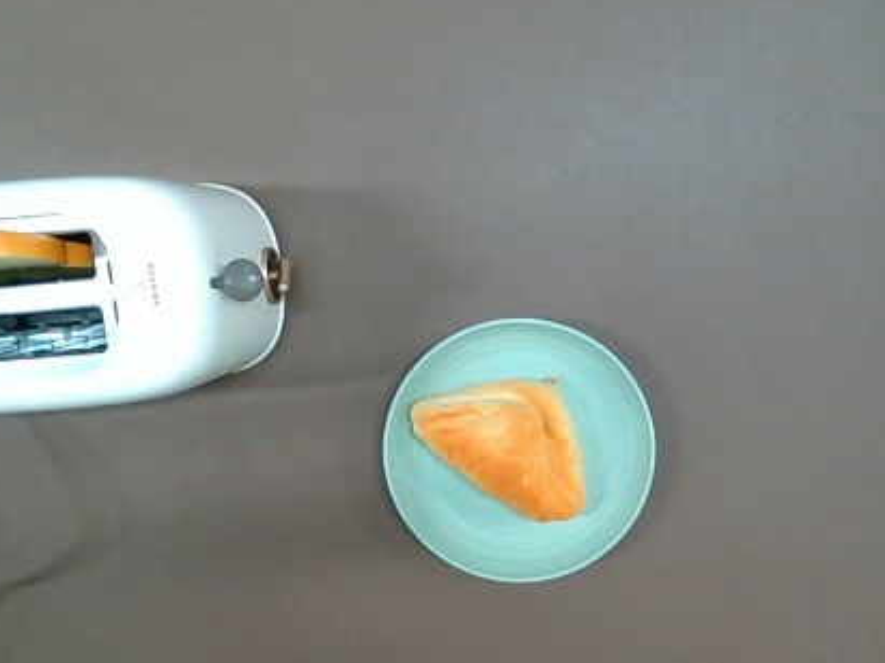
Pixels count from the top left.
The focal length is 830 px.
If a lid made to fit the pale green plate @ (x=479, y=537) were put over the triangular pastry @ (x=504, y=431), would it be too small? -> no
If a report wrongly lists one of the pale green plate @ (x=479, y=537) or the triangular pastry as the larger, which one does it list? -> the triangular pastry
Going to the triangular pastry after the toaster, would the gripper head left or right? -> right
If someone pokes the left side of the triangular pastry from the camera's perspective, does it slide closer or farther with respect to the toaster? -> farther
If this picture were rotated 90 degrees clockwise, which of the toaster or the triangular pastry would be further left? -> the triangular pastry
